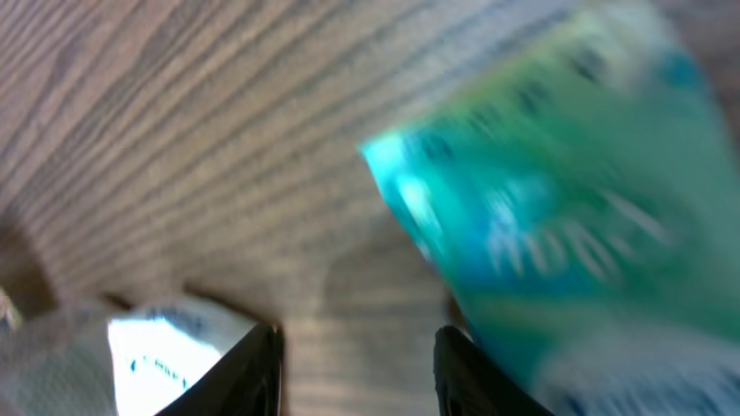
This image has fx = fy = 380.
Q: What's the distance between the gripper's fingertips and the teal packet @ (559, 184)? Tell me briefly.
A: Looks like 0.059 metres.
